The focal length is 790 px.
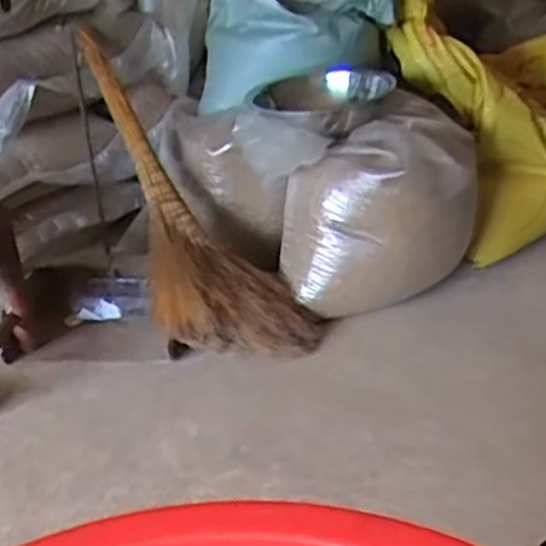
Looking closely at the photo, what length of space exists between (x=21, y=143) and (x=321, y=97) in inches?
24.44

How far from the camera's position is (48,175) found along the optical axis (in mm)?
1634

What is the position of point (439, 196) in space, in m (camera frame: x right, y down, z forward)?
(0.299, -0.137, 1.427)

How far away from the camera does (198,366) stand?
138.7 centimetres

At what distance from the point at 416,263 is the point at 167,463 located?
24.30 inches

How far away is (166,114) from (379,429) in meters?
0.887

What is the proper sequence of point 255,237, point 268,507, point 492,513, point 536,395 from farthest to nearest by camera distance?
point 255,237
point 536,395
point 492,513
point 268,507

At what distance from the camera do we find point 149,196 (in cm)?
151.4

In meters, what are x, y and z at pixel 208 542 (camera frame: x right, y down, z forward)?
(-0.038, 0.159, 0.456)

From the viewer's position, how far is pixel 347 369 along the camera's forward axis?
4.528ft

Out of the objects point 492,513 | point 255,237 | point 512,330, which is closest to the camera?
point 492,513

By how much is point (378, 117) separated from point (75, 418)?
76.9cm

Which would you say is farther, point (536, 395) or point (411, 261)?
point (411, 261)

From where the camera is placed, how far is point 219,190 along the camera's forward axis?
5.210 feet

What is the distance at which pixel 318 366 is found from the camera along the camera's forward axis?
1.374 m

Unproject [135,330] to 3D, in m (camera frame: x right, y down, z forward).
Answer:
(-0.270, 0.113, 1.536)

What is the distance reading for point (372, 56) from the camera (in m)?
1.641

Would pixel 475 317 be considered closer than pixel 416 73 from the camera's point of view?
Yes

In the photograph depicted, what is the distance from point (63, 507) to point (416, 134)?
34.90 inches

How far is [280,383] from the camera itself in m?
1.344

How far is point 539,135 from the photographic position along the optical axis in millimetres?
1693

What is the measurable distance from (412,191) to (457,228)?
15.4 centimetres

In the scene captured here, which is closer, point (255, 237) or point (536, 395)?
point (536, 395)
